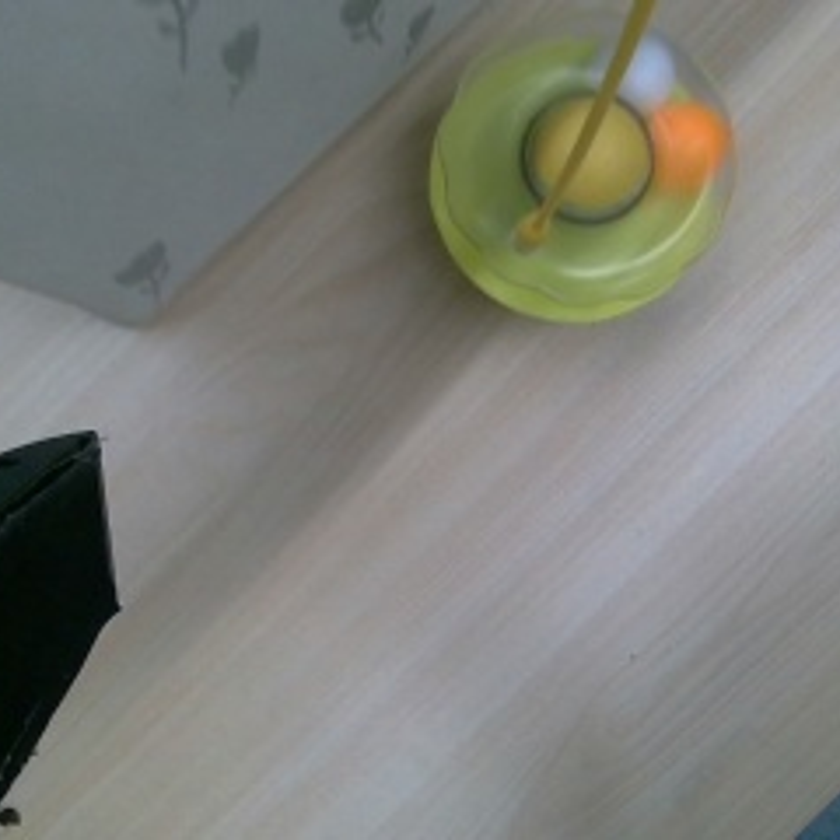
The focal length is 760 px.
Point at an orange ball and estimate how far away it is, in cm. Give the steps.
Position in the image: (691, 131)
Opposite edges: (691, 103), (691, 194)
Size in the image = 194 - 103 = 91 px
True size ≈ 2.6 cm
Distance from the camera = focal length * true size / size in the image = 760 * 2.6 / 91 = 21.7 cm
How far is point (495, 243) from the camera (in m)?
0.222
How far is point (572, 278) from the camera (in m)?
0.221
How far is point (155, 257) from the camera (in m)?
0.231
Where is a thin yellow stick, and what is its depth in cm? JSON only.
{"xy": [537, 222], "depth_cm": 21.5}
